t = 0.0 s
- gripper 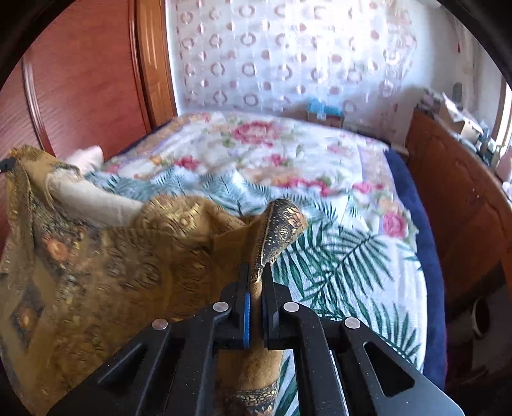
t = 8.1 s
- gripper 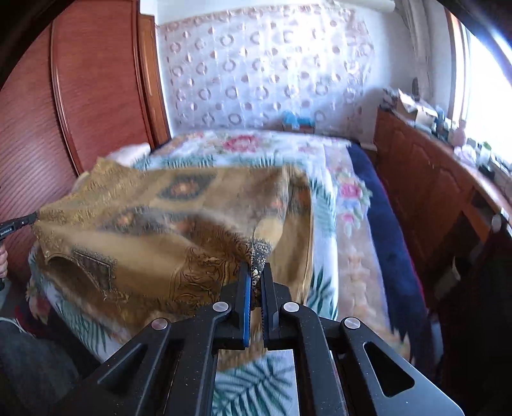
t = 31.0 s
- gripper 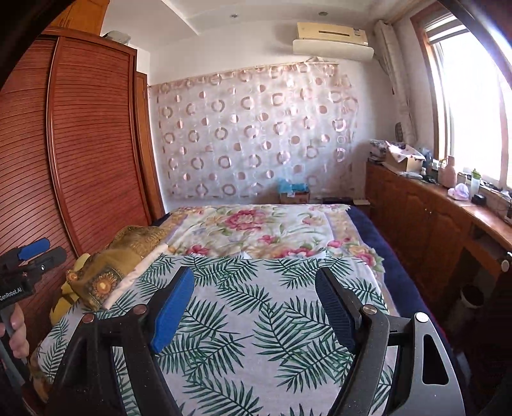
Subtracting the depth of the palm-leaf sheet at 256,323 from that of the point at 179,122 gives 152 centimeters.
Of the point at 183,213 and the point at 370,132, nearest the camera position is the point at 183,213.
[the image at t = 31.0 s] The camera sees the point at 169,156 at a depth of 210 centimeters.
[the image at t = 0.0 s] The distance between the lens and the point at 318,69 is 125 centimeters.
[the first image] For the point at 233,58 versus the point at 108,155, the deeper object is the point at 233,58.
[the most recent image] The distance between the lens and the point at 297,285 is 48 centimeters.
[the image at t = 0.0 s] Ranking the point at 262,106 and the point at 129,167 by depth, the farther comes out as the point at 262,106.
